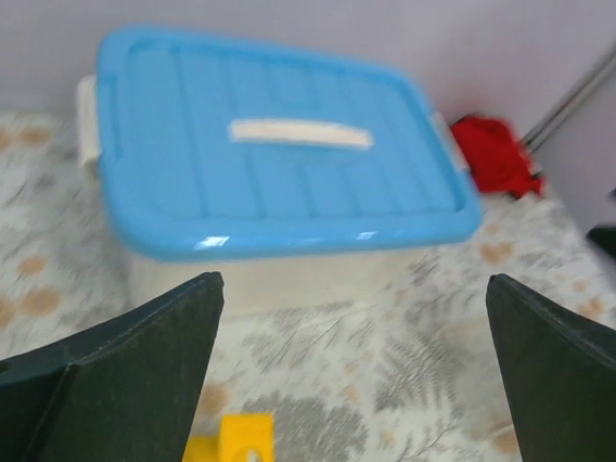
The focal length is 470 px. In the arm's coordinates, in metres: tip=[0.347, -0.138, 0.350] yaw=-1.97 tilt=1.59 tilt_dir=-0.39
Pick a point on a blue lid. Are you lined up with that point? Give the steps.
Blue lid: at (240, 182)
Going straight down, the gripper lands: below the picture
Gap right in the picture ≈ -0.034 m
Gap up in the picture ≈ 0.171 m
Picture right, in the arm's axes = (cos(yaw), sin(yaw)) = (cos(-1.97), sin(-1.97)) = (-0.389, -0.921)
Picture up, in the arm's axes = (-sin(yaw), cos(yaw)) = (0.921, -0.389)
Move = gap right × picture right + gap up × picture up = -0.034 × (-0.389, -0.921) + 0.171 × (0.921, -0.389) = (0.171, -0.035) m
Target = tip + move = (0.347, -0.138) + (0.171, -0.035) = (0.518, -0.173) m
Distance to move = √(0.171² + (-0.035)²) = 0.175 m
Lined up (within 0.02 m)? 0.175 ≥ 0.02, so no
